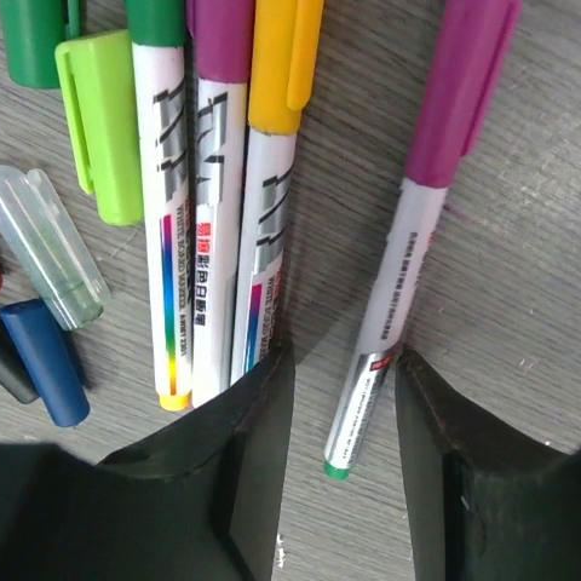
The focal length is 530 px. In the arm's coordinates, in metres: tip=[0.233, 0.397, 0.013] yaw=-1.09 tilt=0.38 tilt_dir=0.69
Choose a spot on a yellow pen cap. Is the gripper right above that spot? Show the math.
Yellow pen cap: at (281, 45)
Where the gripper would land: (341, 357)
Gap right in the image: about -0.009 m
Gap up in the image: about 0.082 m
Image right, in the arm's axes = (cos(yaw), sin(yaw)) = (cos(-1.09), sin(-1.09)) = (0.462, -0.887)
Image up, in the arm's axes = (-sin(yaw), cos(yaw)) = (0.887, 0.462)
Move = gap right * image right + gap up * image up = -0.009 * (0.462, -0.887) + 0.082 * (0.887, 0.462) = (0.069, 0.046) m
Target = tip + move = (0.233, 0.397) + (0.069, 0.046) = (0.302, 0.443) m
Length of the move = sqrt(0.069^2 + 0.046^2) = 0.083 m
Lined up (within 0.02 m)? 0.083 >= 0.02, so no
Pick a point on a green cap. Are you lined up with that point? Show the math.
Green cap: at (160, 35)
Where the gripper would land: (341, 357)
Gap right in the image: about -0.033 m
Gap up in the image: about 0.084 m
Image right, in the arm's axes = (cos(yaw), sin(yaw)) = (cos(-1.09), sin(-1.09)) = (0.462, -0.887)
Image up, in the arm's axes = (-sin(yaw), cos(yaw)) = (0.887, 0.462)
Move = gap right * image right + gap up * image up = -0.033 * (0.462, -0.887) + 0.084 * (0.887, 0.462) = (0.059, 0.068) m
Target = tip + move = (0.233, 0.397) + (0.059, 0.068) = (0.292, 0.465) m
Length of the move = sqrt(0.059^2 + 0.068^2) = 0.090 m
Lined up (within 0.02 m)? 0.090 >= 0.02, so no
